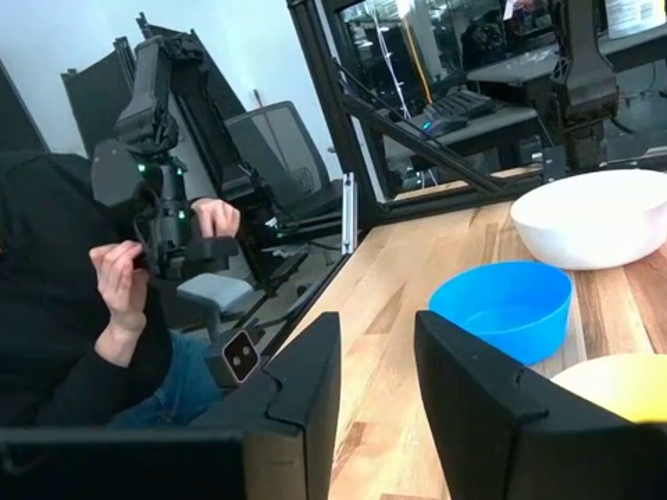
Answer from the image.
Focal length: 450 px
what's the real distance the spot at [624, 267] to the spot at [18, 36]
Measure in cm. Round it.
Answer:
290 cm
In this picture, how far from the camera is the spot at [617, 365]? Measure in cm. Round it.
Answer:
27 cm
Need depth of the spot at [624, 267] from the camera. Measure in cm. Round it.
Answer:
42 cm
I want to know how far the spot at [129, 32] is from the camera. Measure in cm. Round it.
Answer:
244 cm
In terms of distance from the camera, by what margin does the spot at [282, 40] exceed the spot at [346, 361]? Measure in cm. Round it.
Answer:
208 cm
Checking: how far is the spot at [54, 31] from my camera right now? Measure in cm. Round it.
Answer:
235 cm
Estimate the real-world distance between the spot at [617, 365] and the spot at [129, 32]. Measure in cm. Round it.
Answer:
282 cm
What is the distance between the spot at [54, 31] and the spot at [346, 361], measured point to point? Measure in cm. Round it.
Answer:
272 cm
